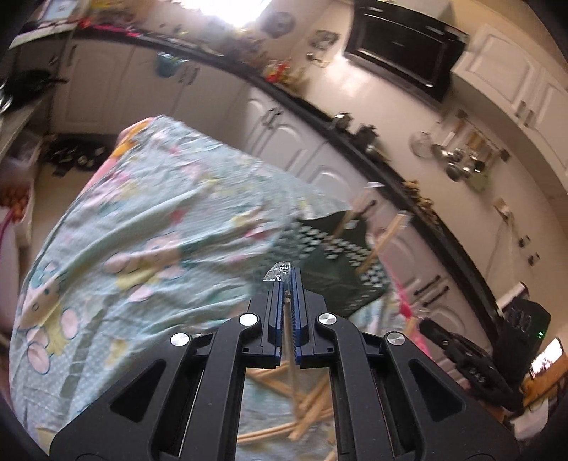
Query: Please compare point [331, 66] and point [449, 341] and say which is nearer to the camera.
Result: Point [449, 341]
Query: Please compare point [191, 183] and point [431, 212] and say which is nearer to the camera.
Result: Point [191, 183]
Query: Please compare point [150, 325] and point [211, 99] and say which is nearer to the camera.
Result: Point [150, 325]
Query: Find the distance between point [170, 223] and the camera.
Result: 29.3 cm
Query: How far apart, point to point, are point [449, 341] and point [211, 99]?
Result: 159.5 cm
Query: Estimate, in the real 3D scene, the distance from point [431, 212] to point [170, 223].
Result: 121.7 cm
